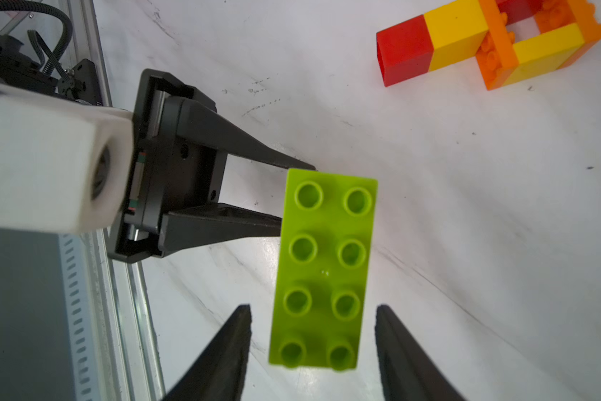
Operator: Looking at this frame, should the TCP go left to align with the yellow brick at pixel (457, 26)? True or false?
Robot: false
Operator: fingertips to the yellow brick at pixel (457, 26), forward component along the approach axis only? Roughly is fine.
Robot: about 16 cm
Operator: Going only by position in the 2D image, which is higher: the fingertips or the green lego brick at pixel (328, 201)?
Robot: the green lego brick at pixel (328, 201)
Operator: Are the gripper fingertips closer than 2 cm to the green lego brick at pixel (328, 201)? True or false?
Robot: false
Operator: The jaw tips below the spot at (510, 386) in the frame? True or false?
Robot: false
